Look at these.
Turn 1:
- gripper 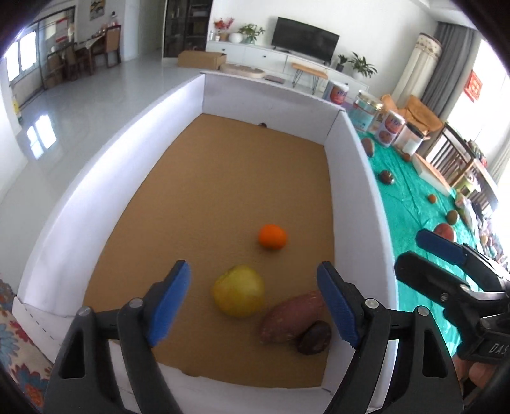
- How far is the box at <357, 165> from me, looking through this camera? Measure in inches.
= 9.3
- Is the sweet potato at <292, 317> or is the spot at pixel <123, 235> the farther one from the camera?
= spot at pixel <123, 235>
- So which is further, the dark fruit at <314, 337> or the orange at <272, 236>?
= orange
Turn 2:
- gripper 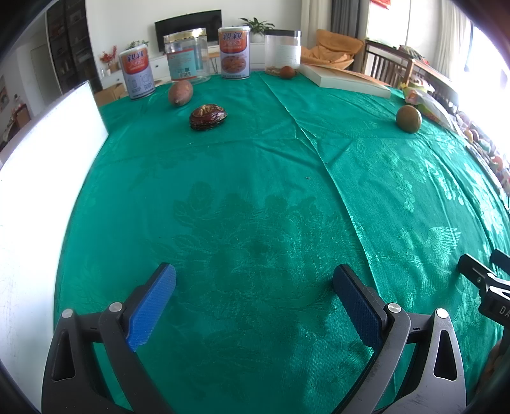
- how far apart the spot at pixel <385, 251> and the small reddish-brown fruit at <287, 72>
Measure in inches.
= 15.4
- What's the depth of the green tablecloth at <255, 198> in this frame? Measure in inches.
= 5.9
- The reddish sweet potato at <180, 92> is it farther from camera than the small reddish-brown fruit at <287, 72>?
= No.
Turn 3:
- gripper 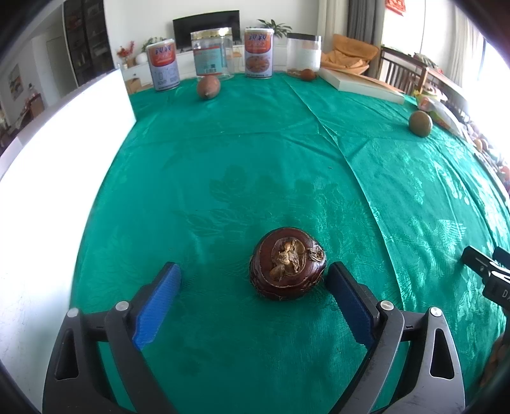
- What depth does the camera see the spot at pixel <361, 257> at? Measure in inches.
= 4.7
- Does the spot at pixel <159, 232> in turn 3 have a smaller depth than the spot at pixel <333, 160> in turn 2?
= Yes.
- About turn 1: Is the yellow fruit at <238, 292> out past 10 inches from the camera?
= No.
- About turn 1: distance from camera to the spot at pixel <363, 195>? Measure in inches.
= 8.2
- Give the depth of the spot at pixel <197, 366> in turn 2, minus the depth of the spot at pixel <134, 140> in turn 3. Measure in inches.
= -5.5
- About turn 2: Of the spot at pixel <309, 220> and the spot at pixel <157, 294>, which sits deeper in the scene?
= spot at pixel <309, 220>
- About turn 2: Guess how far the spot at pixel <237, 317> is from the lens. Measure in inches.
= 3.9
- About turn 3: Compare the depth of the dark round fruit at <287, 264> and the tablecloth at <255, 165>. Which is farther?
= tablecloth
